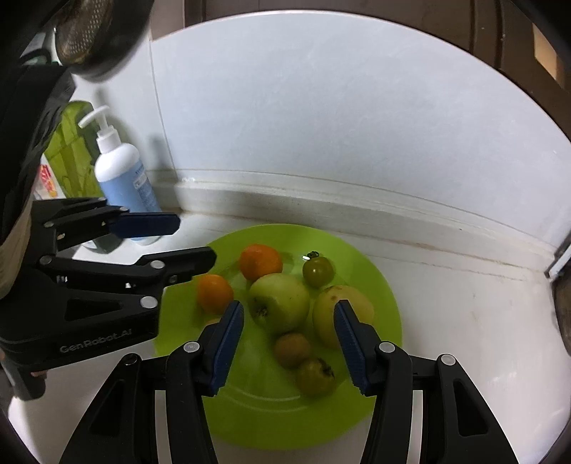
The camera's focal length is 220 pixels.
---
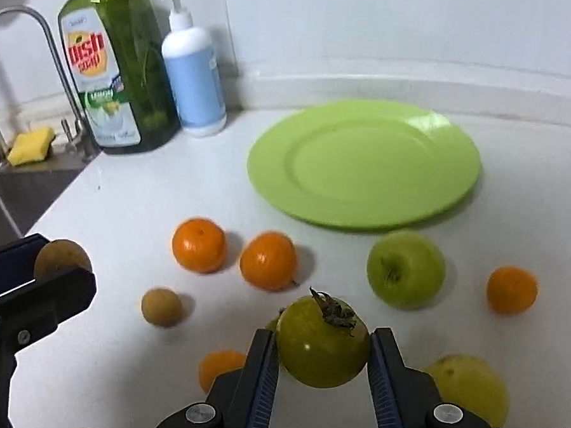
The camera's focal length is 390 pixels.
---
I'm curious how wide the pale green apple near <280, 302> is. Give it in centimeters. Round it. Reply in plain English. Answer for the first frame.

About 5cm.

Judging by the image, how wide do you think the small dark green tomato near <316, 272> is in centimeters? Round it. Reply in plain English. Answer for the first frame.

Around 3cm, I'd say.

